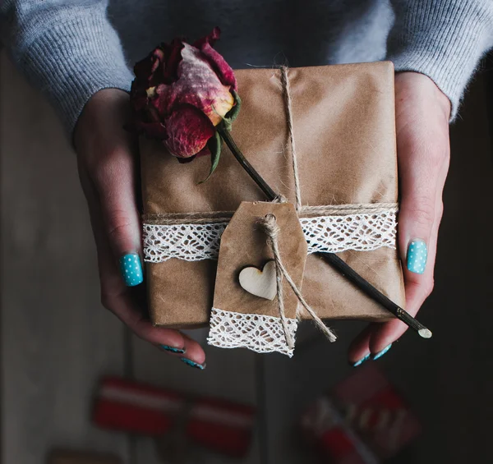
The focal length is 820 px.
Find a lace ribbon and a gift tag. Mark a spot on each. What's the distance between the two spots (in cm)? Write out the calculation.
Lace ribbon: pixel (313, 232), depth ≈ 50.5 cm
Gift tag: pixel (255, 279), depth ≈ 50.5 cm
Difference in the image plane ≈ 4.6 cm
Depth difference = 50.5 − 50.5 = 0.0 cm
Straight-line distance = √(difference in the image plane² + depth difference²) = √(4.6² + 0.0²) = 4.6 cm
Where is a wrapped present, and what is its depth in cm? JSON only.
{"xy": [308, 174], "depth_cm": 50.7}
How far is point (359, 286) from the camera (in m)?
0.508
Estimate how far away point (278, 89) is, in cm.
51.3
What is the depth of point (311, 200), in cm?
50.8
